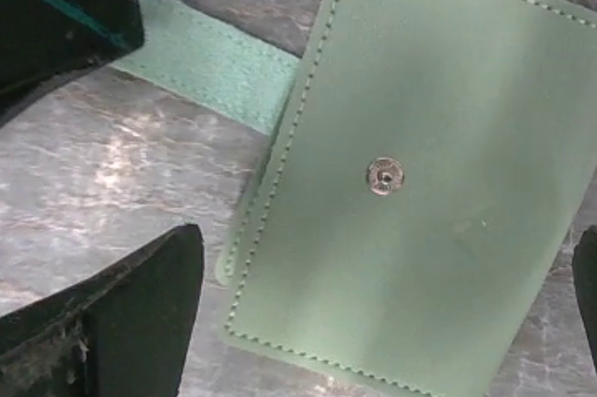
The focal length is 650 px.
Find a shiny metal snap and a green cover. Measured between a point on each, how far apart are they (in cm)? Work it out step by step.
Shiny metal snap: at (386, 176), depth ≈ 16.7 cm
Green cover: at (441, 65), depth ≈ 16.0 cm
Difference across the image ≈ 3.1 cm
Depth difference = 16.7 - 16.0 = 0.7 cm
Total distance = √(difference across the image² + depth difference²) = √(3.1² + 0.7²) = 3.2 cm
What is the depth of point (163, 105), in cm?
16.7
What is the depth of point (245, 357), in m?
0.18
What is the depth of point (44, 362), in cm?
8.2
